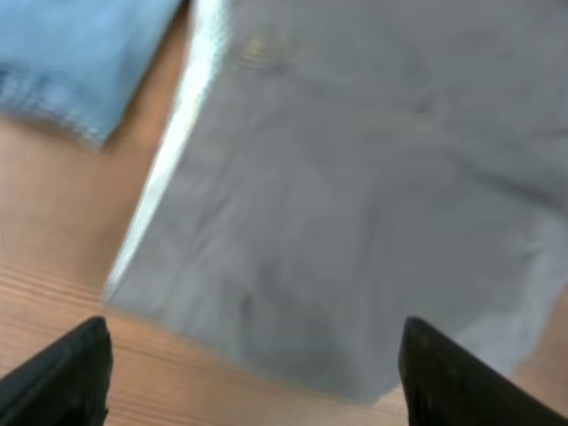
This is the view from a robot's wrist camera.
### Is the gap between the fingertips and the blue cloth at [30, 19] smaller than 17 cm?
no

